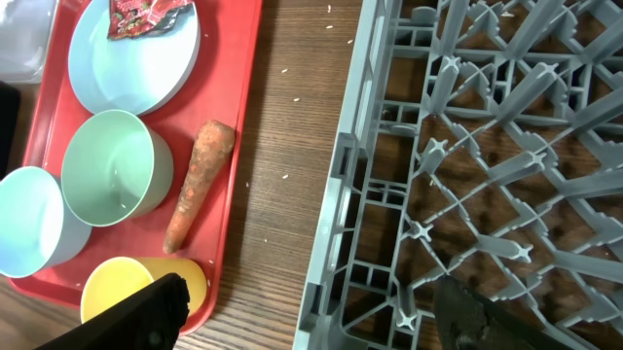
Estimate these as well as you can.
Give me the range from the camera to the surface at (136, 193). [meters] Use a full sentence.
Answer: The surface at (136, 193) sits 0.36 meters from the camera.
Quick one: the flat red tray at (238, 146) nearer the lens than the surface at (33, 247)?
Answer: yes
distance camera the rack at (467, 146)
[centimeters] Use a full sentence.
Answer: The camera is separated from the rack at (467, 146) by 26 centimeters.
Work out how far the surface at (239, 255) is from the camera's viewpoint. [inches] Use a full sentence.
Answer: The surface at (239, 255) has a depth from the camera of 12 inches.
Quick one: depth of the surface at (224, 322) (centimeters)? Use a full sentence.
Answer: The surface at (224, 322) has a depth from the camera of 31 centimeters.
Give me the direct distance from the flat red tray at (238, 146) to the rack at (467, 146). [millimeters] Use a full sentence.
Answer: Between the flat red tray at (238, 146) and the rack at (467, 146), the distance is 210 millimeters.
